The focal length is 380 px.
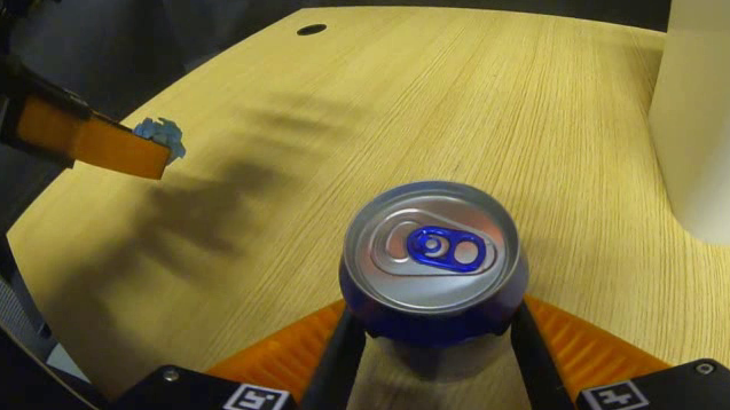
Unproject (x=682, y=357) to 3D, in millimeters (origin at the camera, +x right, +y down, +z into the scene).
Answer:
(167, 112, 132)

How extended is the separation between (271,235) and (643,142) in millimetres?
319

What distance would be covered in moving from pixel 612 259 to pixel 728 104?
0.13 meters

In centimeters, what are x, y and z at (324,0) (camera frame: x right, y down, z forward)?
(-9.7, -44.6, 61.7)

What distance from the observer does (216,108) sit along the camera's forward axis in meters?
0.42

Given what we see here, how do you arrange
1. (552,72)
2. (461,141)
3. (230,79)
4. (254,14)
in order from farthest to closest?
(254,14) → (230,79) → (552,72) → (461,141)

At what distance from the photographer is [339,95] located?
38.4cm

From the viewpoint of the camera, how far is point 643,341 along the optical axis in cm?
14.9

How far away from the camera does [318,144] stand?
12.95 inches

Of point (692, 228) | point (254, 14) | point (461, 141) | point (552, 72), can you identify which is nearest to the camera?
point (692, 228)

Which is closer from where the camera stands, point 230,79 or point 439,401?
point 439,401

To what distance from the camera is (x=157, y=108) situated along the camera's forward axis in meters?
0.46

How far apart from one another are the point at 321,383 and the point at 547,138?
0.28 metres

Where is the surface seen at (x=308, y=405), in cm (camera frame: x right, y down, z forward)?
(-1.8, 6.3, 8.6)

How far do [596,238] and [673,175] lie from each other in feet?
0.28

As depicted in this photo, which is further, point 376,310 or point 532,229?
point 532,229

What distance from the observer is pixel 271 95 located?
0.41 m

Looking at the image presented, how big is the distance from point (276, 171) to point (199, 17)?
54.9cm

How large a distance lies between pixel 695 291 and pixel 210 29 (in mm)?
850

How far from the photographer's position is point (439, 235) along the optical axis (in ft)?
0.36

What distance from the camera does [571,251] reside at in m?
0.20

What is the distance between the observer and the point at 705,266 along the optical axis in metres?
0.16

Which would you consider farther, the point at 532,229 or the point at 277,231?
the point at 277,231
